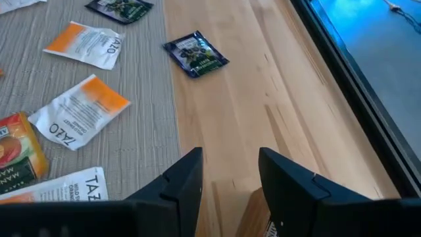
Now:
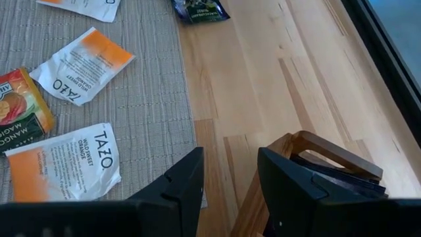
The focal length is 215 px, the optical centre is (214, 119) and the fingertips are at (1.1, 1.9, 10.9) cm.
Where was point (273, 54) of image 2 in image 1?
[260, 101]
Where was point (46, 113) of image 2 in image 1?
[39, 157]
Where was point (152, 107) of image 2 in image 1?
[144, 152]
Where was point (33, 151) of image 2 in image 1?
[22, 197]
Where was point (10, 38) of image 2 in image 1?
[13, 83]
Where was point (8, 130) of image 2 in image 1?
[0, 174]
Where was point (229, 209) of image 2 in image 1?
out of view
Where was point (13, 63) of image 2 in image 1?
[13, 107]
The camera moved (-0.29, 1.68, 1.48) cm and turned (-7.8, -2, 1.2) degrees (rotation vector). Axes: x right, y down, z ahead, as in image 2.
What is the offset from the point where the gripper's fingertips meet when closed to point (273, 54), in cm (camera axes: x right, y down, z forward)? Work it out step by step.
In image 1: (260, 101)
Lens distortion: small
Corrected for the turn = (260, 101) rotated by (7.8, 2, -1.2) degrees = (268, 70)
Shift in y = 70 − 54 = 16 px
Pixels from centre = 70 − 119 = -49 px
Depth = (focal length × move down − pixels from centre × move ahead) ÷ shift = (215 × 1.68 − (-49) × 1.48) ÷ 16 = (361.2 − (-72.52)) ÷ 16 = 433.72 ÷ 16 = 27.1 cm
Right of the camera ≈ 7.6 cm
Down from the camera ≈ -8.2 cm
Offset = (right, down, depth) − fingertips = (7.6, -8.2, 27.1) − (1.1, 1.9, 10.9) = (6.5, -10.1, 16.2) cm
Would closing now pinch that exact spot? no
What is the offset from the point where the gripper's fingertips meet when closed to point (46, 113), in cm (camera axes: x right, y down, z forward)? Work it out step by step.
In image 1: (39, 157)
Lens distortion: small
Corrected for the turn = (39, 157) rotated by (7.8, 2, -1.2) degrees = (54, 130)
Shift in y = 130 − 113 = 17 px
Pixels from centre = 130 − 119 = 11 px
Depth = (focal length × move down − pixels from centre × move ahead) ÷ shift = (215 × 1.68 − 11 × 1.48) ÷ 17 = (361.2 − 16.28) ÷ 17 = 344.92 ÷ 17 = 20.3 cm
Right of the camera ≈ -16.1 cm
Down from the camera ≈ -0.6 cm
Offset = (right, down, depth) − fingertips = (-16.1, -0.6, 20.3) − (1.1, 1.9, 10.9) = (-17.2, -2.5, 9.4) cm
Would closing now pinch that exact spot? no
